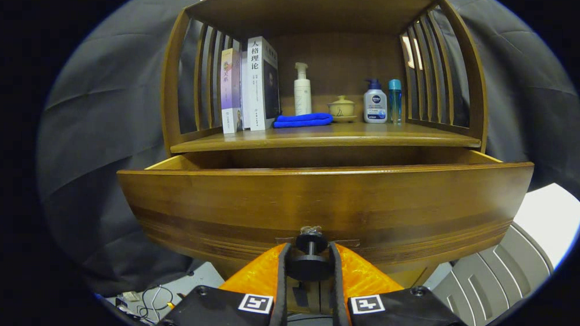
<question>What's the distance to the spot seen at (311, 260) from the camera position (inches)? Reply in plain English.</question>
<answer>Roughly 4.3 inches.</answer>
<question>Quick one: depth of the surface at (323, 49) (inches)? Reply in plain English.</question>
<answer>Roughly 19.4 inches.</answer>
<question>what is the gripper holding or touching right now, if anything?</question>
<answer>it looks to be at the middle of the wooden drawer's front, where the handle would be, though it's hard to tell if it's actually gripping it.</answer>
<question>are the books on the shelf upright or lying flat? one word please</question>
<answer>upright</answer>
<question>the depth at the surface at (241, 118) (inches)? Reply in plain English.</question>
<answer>Around 17.5 inches.</answer>
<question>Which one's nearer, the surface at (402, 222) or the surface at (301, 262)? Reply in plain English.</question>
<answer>The surface at (301, 262) is nearer the lens.</answer>
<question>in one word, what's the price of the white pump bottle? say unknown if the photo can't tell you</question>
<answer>unknown</answer>
